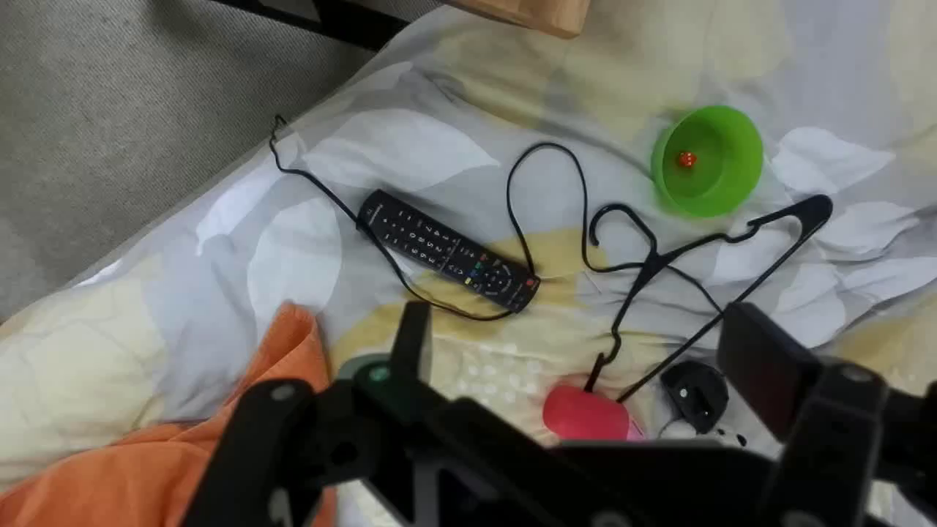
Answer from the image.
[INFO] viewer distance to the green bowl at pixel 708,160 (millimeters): 617
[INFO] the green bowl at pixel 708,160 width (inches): 4.8
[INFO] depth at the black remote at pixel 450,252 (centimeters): 57.6
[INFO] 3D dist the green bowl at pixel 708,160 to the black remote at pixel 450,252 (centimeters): 31.6
